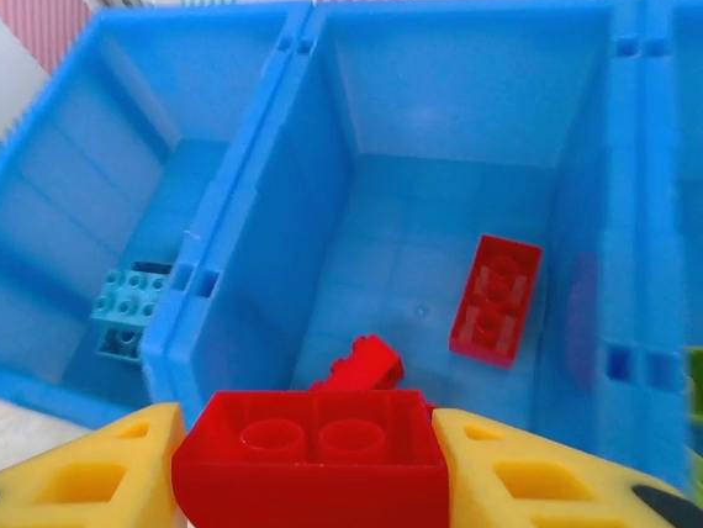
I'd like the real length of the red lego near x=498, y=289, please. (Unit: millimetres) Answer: Around 66 millimetres.
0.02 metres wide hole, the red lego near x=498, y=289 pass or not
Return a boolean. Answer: False
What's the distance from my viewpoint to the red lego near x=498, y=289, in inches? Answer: Around 9.8 inches.
